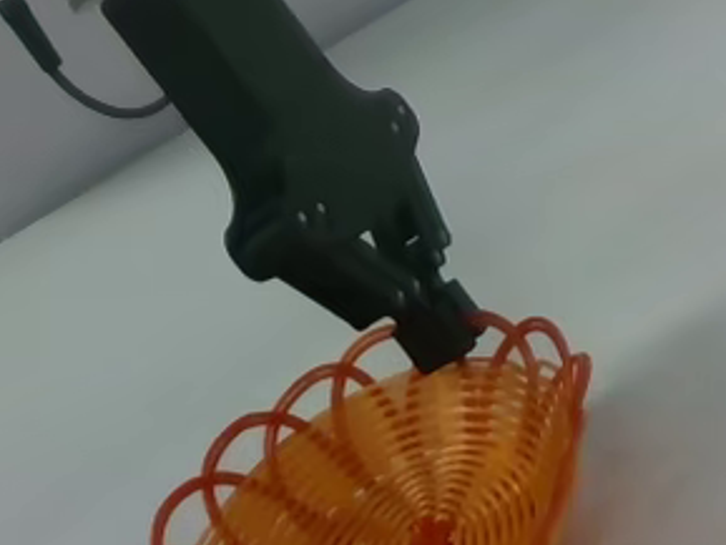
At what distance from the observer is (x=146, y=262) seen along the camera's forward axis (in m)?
0.751

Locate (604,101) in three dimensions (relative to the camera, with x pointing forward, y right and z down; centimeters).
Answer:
(67.3, 10.5, -7.5)

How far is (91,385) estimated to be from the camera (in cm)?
66.0

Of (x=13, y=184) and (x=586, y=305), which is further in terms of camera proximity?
(x=13, y=184)

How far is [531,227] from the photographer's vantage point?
603 millimetres

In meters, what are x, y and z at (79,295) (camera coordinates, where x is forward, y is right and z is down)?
(0.756, -0.142, 0.011)

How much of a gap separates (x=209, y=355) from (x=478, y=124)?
0.176m

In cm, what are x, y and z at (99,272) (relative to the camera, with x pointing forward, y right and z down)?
(77.0, -13.4, 0.0)

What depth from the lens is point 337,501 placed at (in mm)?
444

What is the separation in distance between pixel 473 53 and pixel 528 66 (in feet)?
0.181

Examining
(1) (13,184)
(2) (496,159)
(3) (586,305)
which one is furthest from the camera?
(1) (13,184)

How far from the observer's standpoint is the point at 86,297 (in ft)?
2.453

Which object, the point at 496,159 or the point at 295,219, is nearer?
the point at 295,219

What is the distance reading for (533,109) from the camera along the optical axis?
699mm

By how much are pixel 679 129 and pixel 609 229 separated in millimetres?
69

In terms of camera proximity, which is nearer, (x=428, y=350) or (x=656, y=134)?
(x=428, y=350)

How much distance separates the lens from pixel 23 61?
0.847 meters

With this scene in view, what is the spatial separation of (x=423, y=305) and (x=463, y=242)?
0.618ft

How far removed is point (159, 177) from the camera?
852 millimetres

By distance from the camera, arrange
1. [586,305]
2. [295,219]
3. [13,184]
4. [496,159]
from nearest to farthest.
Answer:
[295,219]
[586,305]
[496,159]
[13,184]

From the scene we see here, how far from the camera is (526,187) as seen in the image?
633mm

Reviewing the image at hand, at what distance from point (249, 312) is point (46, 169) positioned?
0.268m

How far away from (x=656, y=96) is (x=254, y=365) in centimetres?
20.6
